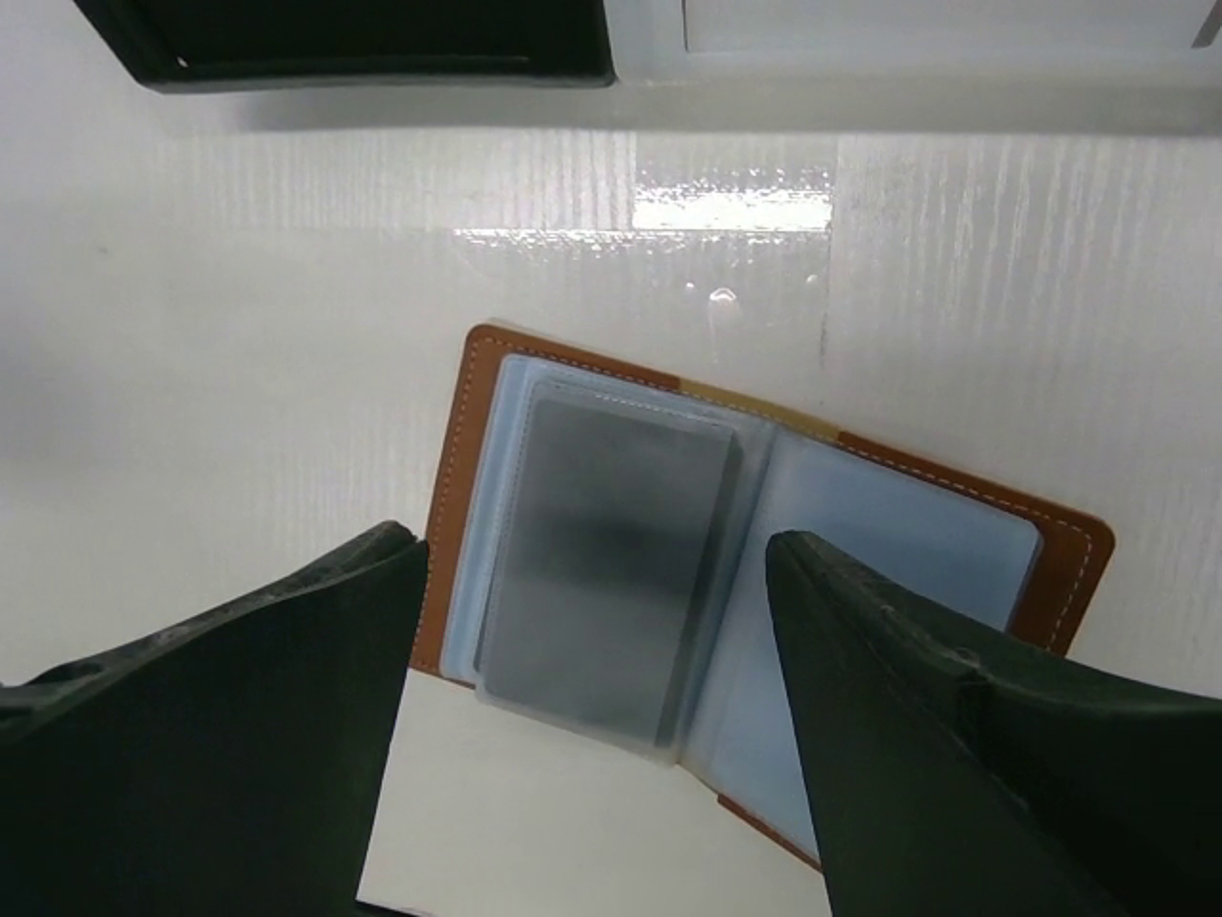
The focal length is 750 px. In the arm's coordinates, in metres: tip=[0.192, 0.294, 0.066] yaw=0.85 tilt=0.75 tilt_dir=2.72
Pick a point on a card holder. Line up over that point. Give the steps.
Card holder: at (613, 497)
Where the gripper would land: (644, 498)
Gap right in the picture ≈ -0.008 m
Gap up in the picture ≈ 0.000 m
Picture right, in the arm's axes = (cos(yaw), sin(yaw)) = (cos(0.85), sin(0.85)) = (0.660, 0.751)
Picture up, in the arm's axes = (-sin(yaw), cos(yaw)) = (-0.751, 0.660)
Move = gap right * picture right + gap up * picture up = -0.008 * (0.660, 0.751) + 0.000 * (-0.751, 0.660) = (-0.005, -0.006) m
Target = tip + move = (0.192, 0.294) + (-0.005, -0.006) = (0.187, 0.288) m
Distance to move = sqrt((-0.005)^2 + (-0.006)^2) = 0.008 m
Lined up already (within 0.02 m)? 0.008 < 0.02, so yes
